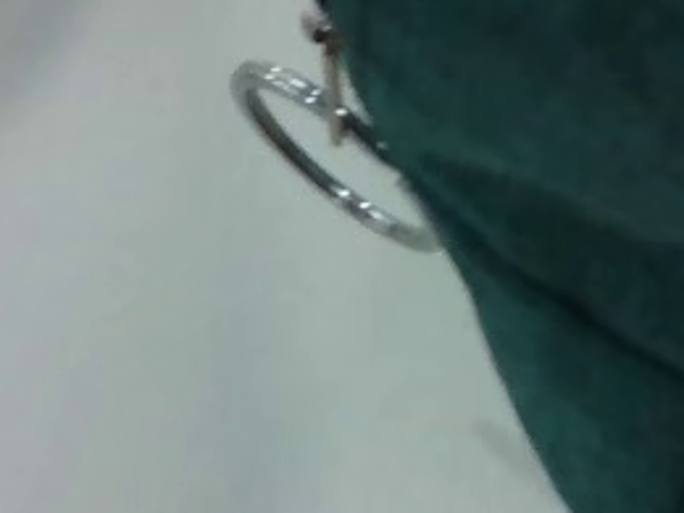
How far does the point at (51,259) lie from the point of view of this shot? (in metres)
Maybe 0.255 meters.
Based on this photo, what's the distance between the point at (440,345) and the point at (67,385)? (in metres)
Best guess: 0.058 meters.
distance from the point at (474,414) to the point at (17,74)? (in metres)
Just about 0.094 meters.
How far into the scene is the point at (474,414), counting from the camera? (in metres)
Approximately 0.237 meters.
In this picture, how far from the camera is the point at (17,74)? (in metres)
That's 0.266 meters.
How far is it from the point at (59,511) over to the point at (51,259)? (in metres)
roughly 0.040 meters
